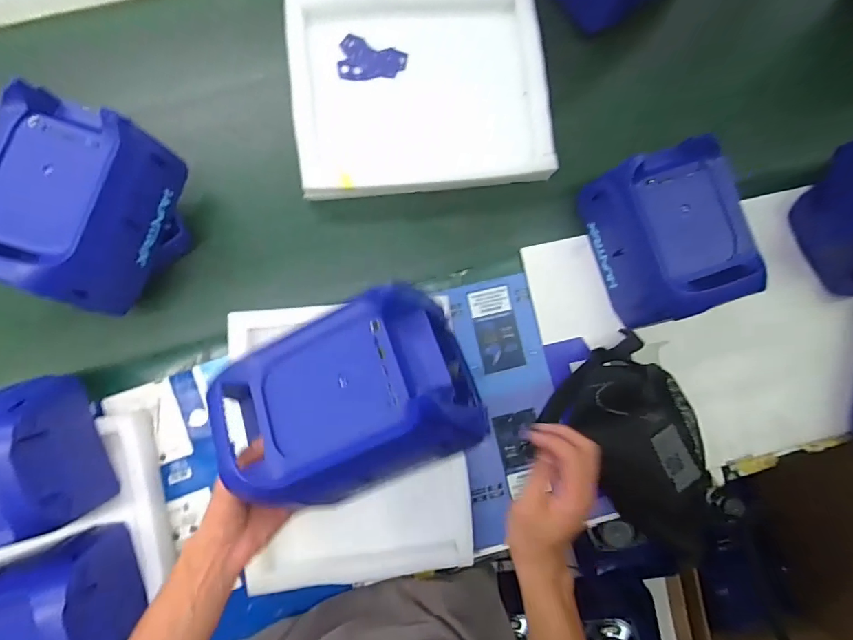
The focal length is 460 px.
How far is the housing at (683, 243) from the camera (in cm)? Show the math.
Edge pixels: (641, 154), (697, 314)
Physical size ≈ 22.3 cm
Size in the image = √((697 − 641)² + (314 − 154)²) = 170 px
Depth = focal length × physical size ÷ size in the image = 460 × 22.3 ÷ 170 = 60.3 cm
